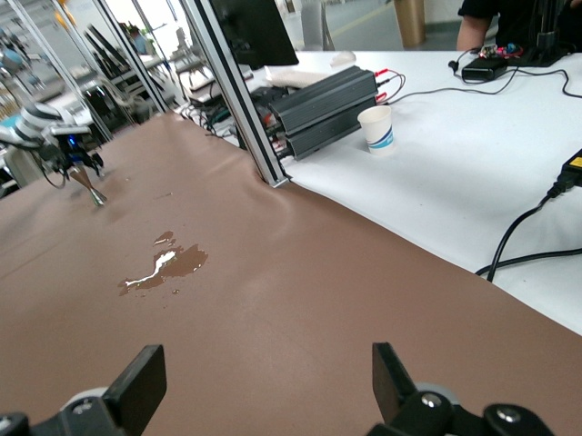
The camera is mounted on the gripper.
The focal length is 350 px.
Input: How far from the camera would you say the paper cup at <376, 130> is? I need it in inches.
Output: 28.0in.
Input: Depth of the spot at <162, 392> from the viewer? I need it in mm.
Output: 147mm.
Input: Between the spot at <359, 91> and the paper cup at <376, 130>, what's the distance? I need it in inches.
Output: 6.6in.
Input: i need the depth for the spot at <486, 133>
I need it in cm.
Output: 67.7cm.
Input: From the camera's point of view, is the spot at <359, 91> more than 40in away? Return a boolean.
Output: False
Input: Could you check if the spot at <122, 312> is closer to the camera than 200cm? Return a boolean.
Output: True
